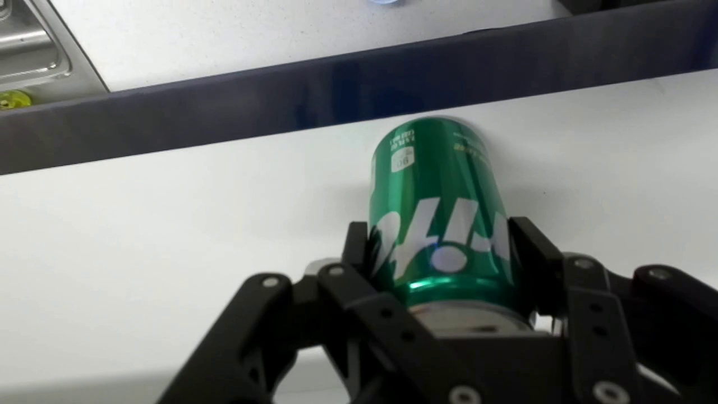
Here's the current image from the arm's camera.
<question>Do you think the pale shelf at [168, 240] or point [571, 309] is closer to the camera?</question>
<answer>point [571, 309]</answer>
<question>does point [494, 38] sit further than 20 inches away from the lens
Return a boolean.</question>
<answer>False</answer>
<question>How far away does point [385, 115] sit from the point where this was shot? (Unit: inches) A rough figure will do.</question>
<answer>8</answer>
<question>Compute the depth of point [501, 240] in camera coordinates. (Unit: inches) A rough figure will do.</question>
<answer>5</answer>
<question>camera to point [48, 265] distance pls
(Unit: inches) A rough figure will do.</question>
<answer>10</answer>
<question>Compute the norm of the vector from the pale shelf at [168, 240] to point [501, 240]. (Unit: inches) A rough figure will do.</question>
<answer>8</answer>
